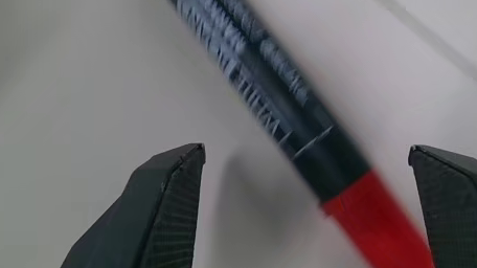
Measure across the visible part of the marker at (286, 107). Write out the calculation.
Actual size: about 1.7 cm
Edges: (263, 125), (311, 89)
Size in pixels = sqrt((311 - 263)^2 + (125 - 89)^2) = 60 px
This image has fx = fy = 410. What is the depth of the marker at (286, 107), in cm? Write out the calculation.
Depth = focal length * actual size / size in pixels = 410 * 1.7 / 60 = 11.6 cm
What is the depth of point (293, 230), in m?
0.117
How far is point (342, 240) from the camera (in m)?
0.119
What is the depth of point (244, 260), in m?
0.110
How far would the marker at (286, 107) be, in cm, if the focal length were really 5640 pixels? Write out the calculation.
Depth = focal length * actual size / size in pixels = 5640 * 1.7 / 60 = 159.8 cm
